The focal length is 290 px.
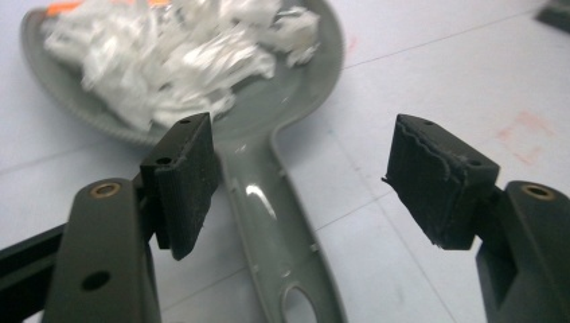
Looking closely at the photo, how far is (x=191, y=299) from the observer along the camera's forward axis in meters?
0.130

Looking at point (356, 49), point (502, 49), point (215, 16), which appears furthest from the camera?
point (502, 49)

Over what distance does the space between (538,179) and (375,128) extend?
115mm

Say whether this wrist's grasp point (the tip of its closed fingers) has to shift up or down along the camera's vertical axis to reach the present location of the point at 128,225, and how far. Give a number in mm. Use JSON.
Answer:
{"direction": "down", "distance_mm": 18}

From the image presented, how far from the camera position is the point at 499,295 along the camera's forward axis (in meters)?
0.067

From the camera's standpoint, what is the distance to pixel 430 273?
15.3 centimetres

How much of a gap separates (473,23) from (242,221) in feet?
0.907

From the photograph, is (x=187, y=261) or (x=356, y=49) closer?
(x=187, y=261)

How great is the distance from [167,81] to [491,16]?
29.6cm

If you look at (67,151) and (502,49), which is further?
(502,49)

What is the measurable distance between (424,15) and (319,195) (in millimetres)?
205

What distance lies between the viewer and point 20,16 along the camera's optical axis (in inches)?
7.29

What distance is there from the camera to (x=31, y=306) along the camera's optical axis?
0.061m

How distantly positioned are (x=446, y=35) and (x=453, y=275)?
0.656ft

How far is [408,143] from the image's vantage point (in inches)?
3.84

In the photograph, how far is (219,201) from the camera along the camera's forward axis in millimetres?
153

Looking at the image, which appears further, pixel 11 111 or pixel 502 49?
pixel 502 49

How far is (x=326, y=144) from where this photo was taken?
0.180 metres

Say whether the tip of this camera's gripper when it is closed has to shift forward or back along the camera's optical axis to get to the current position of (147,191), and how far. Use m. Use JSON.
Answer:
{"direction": "back", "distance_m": 0.031}

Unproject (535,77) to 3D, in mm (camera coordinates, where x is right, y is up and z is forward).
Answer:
(209, 71, 242)

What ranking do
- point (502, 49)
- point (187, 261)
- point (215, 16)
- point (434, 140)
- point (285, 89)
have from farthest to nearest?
point (502, 49) → point (285, 89) → point (215, 16) → point (187, 261) → point (434, 140)

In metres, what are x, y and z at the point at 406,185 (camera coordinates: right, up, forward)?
(0.041, -0.008, 0.099)

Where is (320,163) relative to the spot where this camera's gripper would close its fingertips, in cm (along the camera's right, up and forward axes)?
(1.6, -0.6, 6.6)

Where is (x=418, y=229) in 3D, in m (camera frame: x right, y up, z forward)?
(0.075, -0.038, 0.163)

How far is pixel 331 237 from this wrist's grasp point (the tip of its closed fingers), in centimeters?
6.6

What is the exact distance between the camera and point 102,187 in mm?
75

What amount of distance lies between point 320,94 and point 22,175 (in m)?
0.164
